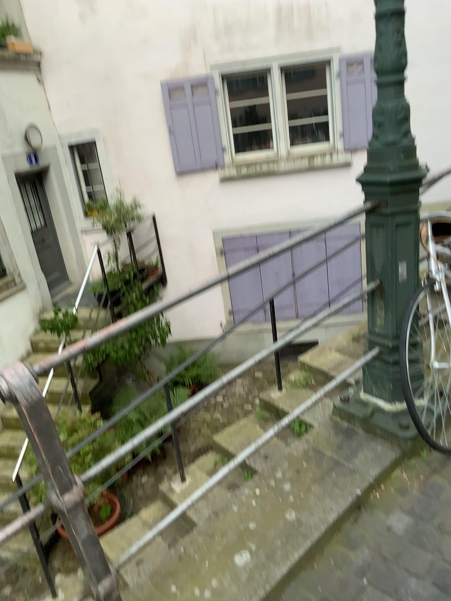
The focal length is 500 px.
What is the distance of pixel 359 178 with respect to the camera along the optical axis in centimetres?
184

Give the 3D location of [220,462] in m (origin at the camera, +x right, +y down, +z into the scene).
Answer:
(-0.04, 1.25, 3.81)

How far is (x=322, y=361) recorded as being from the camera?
14.7 ft

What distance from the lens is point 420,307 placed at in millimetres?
2047

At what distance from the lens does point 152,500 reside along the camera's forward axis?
3.78 metres

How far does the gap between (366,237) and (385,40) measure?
68cm

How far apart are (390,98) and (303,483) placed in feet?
4.74

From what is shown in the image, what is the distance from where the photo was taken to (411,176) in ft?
5.79

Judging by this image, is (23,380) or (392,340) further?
(392,340)

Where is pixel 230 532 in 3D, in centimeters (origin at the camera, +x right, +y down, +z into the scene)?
(1, 83, 175)

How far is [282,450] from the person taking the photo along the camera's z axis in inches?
82.1

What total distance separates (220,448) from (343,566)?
92.8 inches

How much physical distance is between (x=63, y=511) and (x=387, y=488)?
48.1 inches

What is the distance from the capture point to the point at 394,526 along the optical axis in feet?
5.67

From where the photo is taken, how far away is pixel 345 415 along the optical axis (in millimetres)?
2145

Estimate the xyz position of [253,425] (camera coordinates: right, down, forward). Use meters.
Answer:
(0.22, 1.01, 3.98)

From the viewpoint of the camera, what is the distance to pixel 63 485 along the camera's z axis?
1.15 meters

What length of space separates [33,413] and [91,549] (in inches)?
16.8

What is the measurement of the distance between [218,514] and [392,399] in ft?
2.80
